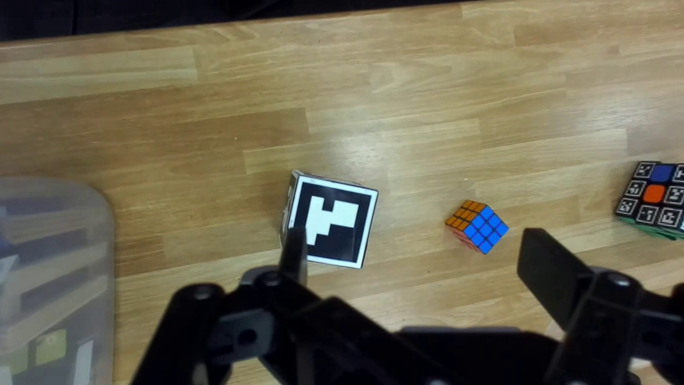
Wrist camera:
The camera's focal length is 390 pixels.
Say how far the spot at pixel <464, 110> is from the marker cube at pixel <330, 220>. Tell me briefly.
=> roughly 0.157 metres
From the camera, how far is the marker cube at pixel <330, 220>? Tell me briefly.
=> Its depth is about 0.251 metres.
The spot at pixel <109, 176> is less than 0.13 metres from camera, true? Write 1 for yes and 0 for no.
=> 0
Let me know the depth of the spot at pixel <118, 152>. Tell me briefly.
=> The depth is 0.282 metres.
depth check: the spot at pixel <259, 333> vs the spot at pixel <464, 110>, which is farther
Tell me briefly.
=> The spot at pixel <464, 110> sits farther back.
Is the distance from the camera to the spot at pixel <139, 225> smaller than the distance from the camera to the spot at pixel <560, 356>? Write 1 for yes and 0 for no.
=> 0
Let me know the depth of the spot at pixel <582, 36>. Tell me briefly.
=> Close to 0.337 metres.
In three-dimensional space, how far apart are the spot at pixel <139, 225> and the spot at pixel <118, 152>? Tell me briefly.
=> It comes to 0.055 metres.
